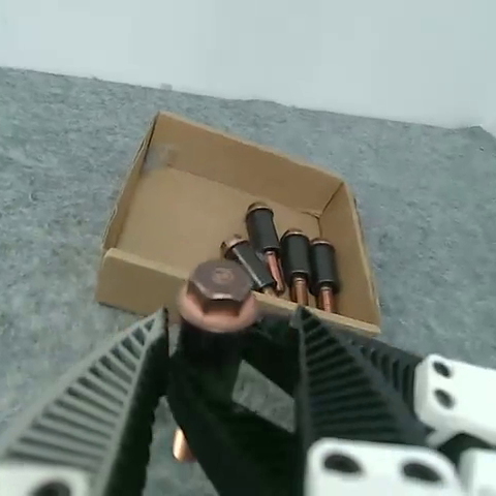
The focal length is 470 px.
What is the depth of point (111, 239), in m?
0.276
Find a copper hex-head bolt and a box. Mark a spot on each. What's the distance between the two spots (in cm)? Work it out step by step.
Copper hex-head bolt: pixel (323, 284), depth ~ 31.2 cm
Box: pixel (195, 176), depth ~ 36.8 cm
Difference in the image plane ~ 12.0 cm
Depth difference = 36.8 - 31.2 = 5.6 cm
Straight-line distance = sqrt(difference in the image plane**2 + depth difference**2) = sqrt(12.0**2 + 5.6**2) = 13.2 cm
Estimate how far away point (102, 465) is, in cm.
7.8
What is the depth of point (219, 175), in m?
0.369
